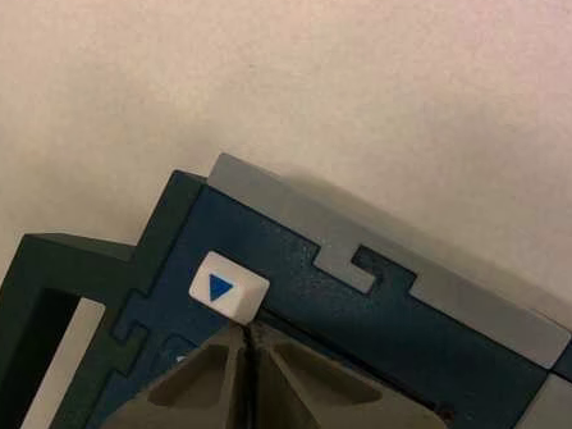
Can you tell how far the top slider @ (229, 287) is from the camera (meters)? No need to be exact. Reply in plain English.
The top slider @ (229, 287) appears at a camera distance of 0.14 m.

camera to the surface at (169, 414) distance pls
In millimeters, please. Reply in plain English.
The range from the camera to the surface at (169, 414) is 82 mm.

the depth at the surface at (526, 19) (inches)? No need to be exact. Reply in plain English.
Relative to the camera, the surface at (526, 19) sits at a depth of 9 in.

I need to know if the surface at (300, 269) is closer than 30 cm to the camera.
Yes.

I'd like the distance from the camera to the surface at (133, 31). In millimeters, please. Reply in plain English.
The distance between the lens and the surface at (133, 31) is 250 mm.

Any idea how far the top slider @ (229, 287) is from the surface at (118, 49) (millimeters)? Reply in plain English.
The actual distance between the top slider @ (229, 287) and the surface at (118, 49) is close to 159 mm.

